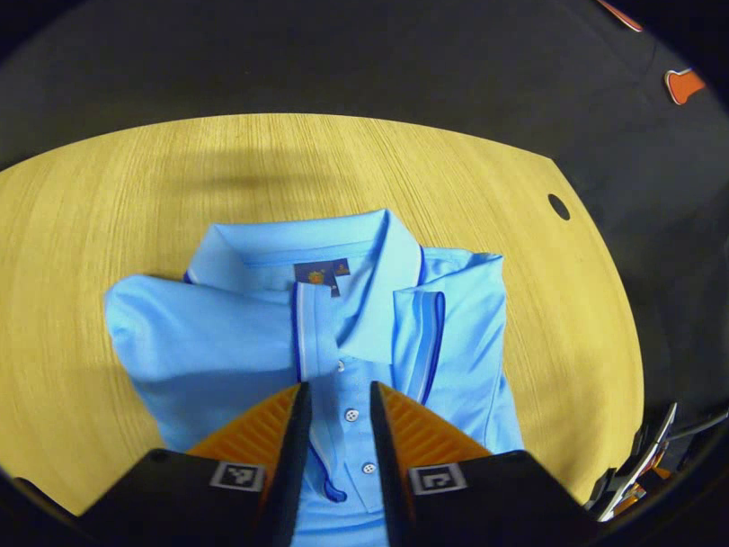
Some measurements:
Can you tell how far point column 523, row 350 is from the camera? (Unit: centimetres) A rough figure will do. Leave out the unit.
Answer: 23
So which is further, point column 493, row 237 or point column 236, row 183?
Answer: point column 493, row 237
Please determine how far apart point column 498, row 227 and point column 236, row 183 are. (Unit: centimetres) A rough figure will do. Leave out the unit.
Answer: 27
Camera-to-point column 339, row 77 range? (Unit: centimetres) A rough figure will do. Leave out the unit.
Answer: 22
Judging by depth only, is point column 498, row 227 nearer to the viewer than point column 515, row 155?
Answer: Yes
